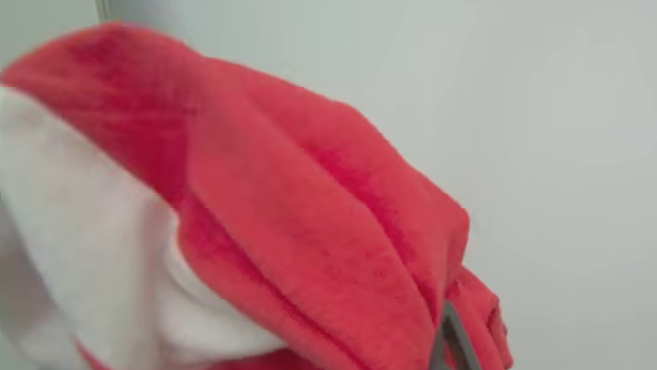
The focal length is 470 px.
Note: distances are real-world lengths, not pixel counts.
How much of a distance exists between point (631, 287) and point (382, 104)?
0.42 meters

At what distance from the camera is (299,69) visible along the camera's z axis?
2.678 feet

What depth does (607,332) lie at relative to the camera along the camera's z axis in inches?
19.83

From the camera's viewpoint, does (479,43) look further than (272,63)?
No

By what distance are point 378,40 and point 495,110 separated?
0.20 meters

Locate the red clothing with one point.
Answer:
(312, 218)

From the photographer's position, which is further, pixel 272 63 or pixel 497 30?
pixel 272 63

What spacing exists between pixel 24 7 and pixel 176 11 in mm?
421

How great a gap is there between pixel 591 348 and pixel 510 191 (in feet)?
0.77

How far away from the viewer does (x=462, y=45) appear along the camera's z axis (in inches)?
23.23

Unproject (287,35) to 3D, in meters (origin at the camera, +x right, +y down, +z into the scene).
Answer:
(-0.062, -0.234, 0.822)

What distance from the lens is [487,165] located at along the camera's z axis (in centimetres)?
59.2

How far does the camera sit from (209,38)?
0.98 m

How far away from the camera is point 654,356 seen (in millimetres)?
464

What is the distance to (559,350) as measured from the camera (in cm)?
55.7

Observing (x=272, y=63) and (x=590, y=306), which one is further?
(x=272, y=63)

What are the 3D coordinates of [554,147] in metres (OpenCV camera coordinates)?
(0.261, -0.049, 0.520)

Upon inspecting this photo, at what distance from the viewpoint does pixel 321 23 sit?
759 millimetres
